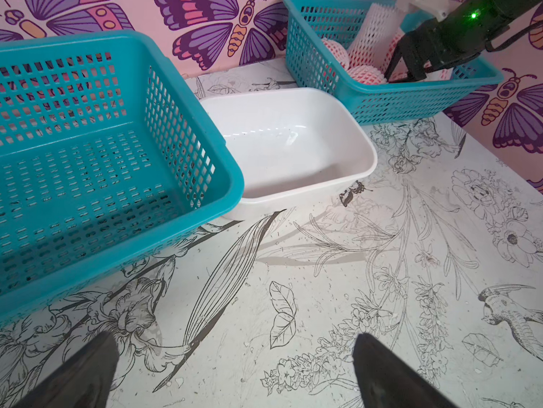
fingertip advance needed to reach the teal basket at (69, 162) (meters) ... 0.242
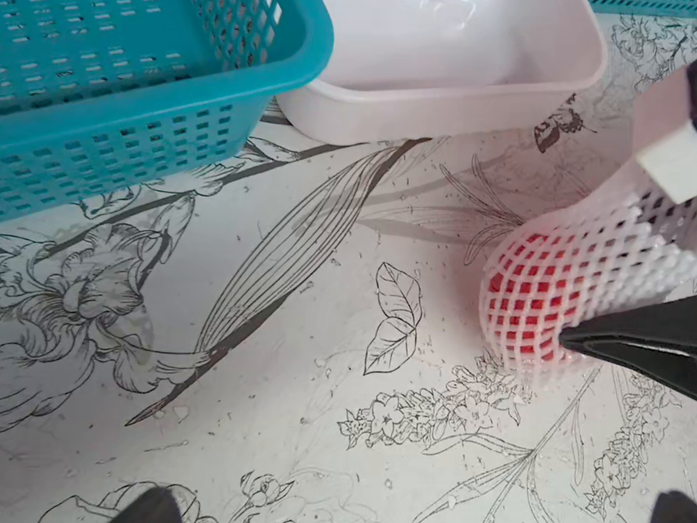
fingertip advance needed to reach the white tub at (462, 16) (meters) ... 0.379
